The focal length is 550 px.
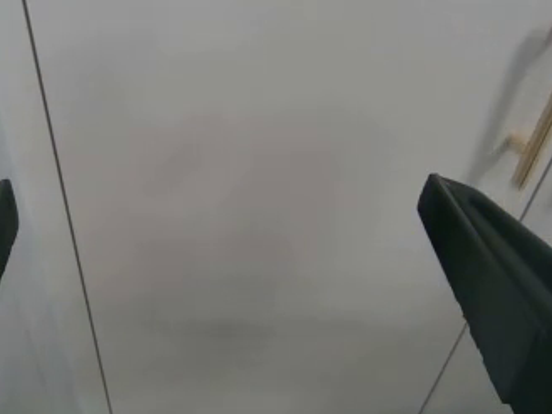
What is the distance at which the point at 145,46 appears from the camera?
0.35m

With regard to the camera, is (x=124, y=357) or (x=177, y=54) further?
(x=124, y=357)

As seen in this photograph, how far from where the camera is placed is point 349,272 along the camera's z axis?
54.8 centimetres

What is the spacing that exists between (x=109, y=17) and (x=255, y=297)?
12.39 inches

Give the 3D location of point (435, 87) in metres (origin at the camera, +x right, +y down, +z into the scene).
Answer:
(0.113, -0.086, 0.420)

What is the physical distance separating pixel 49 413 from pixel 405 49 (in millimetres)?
447

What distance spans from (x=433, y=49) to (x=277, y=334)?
1.106 feet

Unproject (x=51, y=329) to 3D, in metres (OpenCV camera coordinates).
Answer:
(-0.220, 0.121, 0.503)

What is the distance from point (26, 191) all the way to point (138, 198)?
92mm

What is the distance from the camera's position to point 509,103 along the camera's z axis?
1.449ft

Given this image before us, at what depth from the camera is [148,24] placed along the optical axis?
34.5 cm

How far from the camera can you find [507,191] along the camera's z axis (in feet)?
1.66

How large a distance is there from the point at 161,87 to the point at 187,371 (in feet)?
1.22

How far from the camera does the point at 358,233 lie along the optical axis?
20.20 inches

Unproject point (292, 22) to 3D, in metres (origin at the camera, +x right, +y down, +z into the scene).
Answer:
(0.009, -0.121, 0.365)

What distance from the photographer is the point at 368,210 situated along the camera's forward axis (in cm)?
49.5

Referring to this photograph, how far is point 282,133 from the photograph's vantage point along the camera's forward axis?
0.42 meters

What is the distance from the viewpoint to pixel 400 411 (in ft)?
2.50

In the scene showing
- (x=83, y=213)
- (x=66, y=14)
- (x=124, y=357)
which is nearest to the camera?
(x=66, y=14)

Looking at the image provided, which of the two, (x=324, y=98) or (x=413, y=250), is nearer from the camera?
(x=324, y=98)

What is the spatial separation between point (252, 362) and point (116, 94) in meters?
0.38

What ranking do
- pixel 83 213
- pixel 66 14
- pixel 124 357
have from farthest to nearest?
pixel 124 357
pixel 83 213
pixel 66 14
